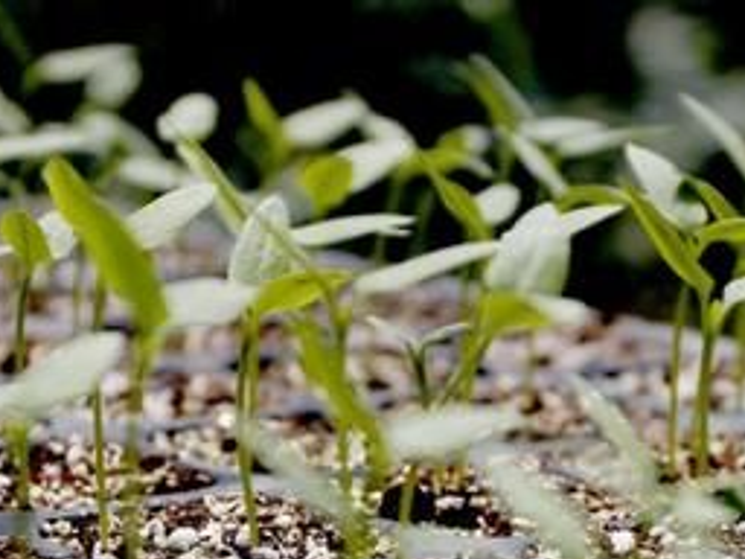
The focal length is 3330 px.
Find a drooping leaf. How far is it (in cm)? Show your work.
Position in the image: (109, 246)
Edges: (50, 164), (161, 324)
Apparent span = sqrt((161 - 50)**2 + (324 - 164)**2) = 195 px
Actual span ~ 2.4 cm
Distance from the camera = focal length * actual span / apparent span = 3330 * 2.4 / 195 = 41.0 cm
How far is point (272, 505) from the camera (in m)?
0.520
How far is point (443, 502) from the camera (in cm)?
52.6
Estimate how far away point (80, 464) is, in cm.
55.0
